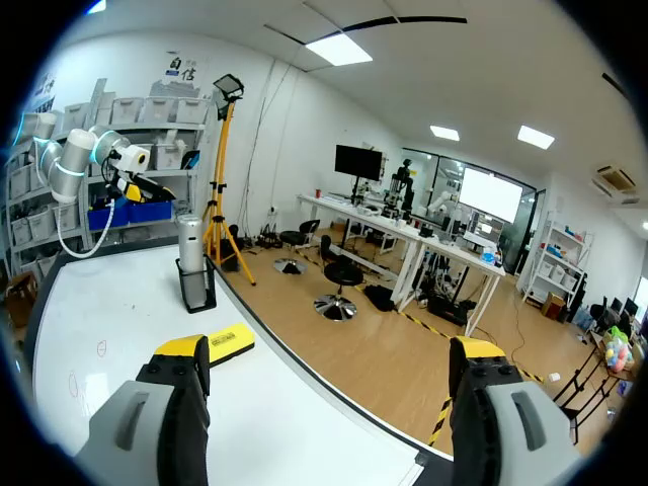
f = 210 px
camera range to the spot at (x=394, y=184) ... 3.34 metres
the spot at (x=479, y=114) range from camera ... 2.25 metres
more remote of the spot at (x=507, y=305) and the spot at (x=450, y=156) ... The spot at (x=450, y=156)
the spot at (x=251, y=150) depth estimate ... 2.42 metres
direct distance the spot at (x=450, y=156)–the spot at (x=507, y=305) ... 4.01 metres
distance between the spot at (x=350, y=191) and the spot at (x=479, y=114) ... 2.96 metres
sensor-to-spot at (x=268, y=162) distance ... 2.68 metres
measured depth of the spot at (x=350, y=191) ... 4.28 metres
